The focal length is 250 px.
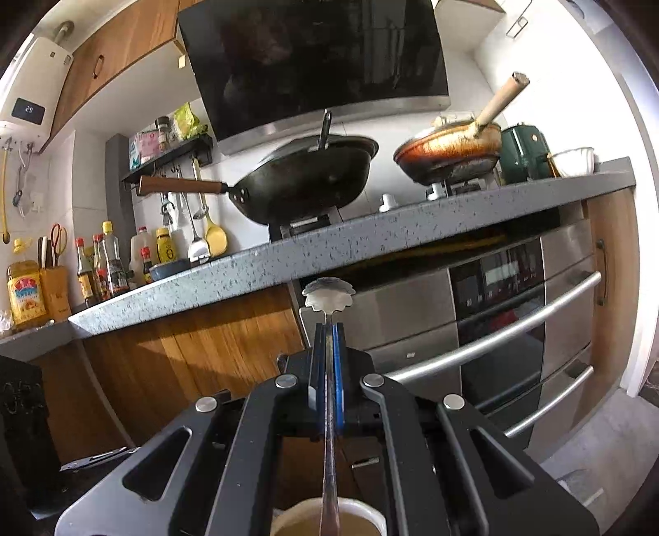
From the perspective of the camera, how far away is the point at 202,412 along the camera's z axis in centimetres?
6.1

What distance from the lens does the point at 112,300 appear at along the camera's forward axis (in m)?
0.279

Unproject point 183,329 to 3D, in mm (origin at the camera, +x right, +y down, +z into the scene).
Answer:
(-201, 83, 310)

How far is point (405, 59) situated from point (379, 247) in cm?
83.4

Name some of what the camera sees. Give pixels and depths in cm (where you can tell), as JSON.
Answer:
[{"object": "white cup", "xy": [357, 522]}, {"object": "dark range hood", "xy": [313, 62], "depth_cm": 62.1}, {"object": "brown frying pan", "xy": [449, 155], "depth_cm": 47.6}, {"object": "speckled countertop", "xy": [371, 231], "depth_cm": 26.9}, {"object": "black wok", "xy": [305, 182], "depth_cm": 46.1}, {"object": "oven", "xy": [515, 313], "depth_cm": 31.0}]

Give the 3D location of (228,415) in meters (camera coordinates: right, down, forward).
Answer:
(-0.032, 0.047, 0.068)

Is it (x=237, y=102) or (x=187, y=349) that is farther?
(x=237, y=102)

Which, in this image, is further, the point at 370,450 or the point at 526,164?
the point at 526,164

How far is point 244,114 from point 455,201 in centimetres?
76.1

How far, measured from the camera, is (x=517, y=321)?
10.75 inches

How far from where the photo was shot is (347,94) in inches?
28.24

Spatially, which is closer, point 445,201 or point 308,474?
point 445,201

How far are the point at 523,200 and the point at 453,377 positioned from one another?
0.277 meters

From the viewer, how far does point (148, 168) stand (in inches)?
28.78

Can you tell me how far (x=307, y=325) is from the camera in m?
0.310

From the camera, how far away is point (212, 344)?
0.312 m

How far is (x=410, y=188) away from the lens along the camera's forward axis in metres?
0.851

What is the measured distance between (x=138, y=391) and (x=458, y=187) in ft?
2.715
